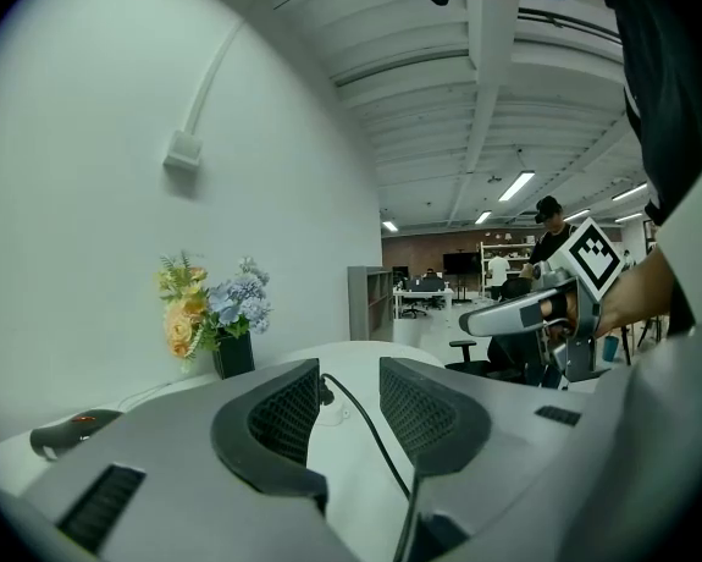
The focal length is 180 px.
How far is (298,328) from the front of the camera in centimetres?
81.1

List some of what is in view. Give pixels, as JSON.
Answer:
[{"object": "plug", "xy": [322, 391]}]

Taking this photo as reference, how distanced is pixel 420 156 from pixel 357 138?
1.380 meters

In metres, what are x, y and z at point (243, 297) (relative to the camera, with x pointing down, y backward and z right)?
(0.034, -0.332, -0.211)

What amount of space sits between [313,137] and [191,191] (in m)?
0.829

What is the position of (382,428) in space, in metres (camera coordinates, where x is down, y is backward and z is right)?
(0.257, -0.273, 0.055)

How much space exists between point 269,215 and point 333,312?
2.235ft

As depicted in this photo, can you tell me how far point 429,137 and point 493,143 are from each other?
3.330ft

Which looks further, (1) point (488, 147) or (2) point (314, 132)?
(1) point (488, 147)

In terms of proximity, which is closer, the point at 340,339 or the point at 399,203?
the point at 340,339

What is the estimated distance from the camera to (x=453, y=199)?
3746 millimetres

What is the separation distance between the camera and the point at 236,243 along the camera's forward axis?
52.7 centimetres

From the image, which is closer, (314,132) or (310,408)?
(310,408)

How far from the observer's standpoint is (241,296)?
1.085ft

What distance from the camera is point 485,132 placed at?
1526 millimetres

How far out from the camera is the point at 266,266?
65.0 cm

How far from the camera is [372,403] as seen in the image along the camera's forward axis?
341 millimetres

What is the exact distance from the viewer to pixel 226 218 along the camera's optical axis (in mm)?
488
